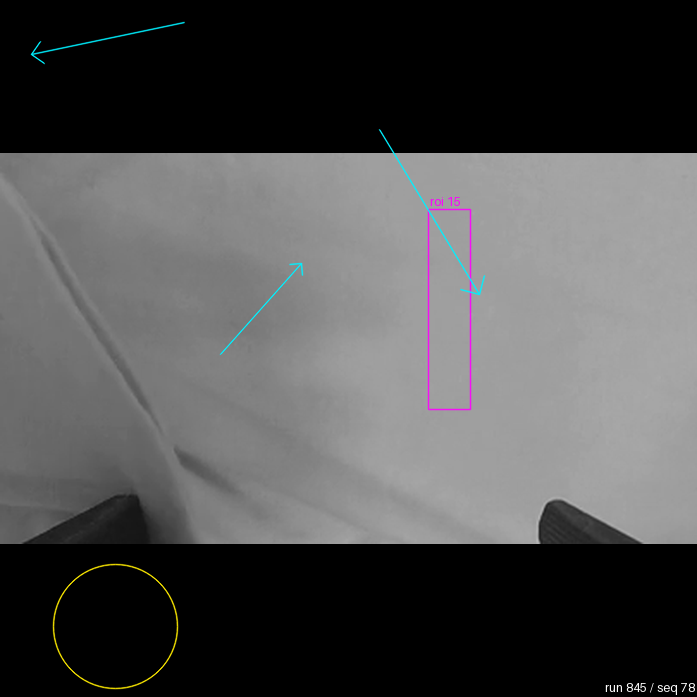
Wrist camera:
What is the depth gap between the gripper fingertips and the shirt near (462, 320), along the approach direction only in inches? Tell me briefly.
Close to 3.2 inches.
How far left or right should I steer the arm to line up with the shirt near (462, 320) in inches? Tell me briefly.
1.5 inches to the right.
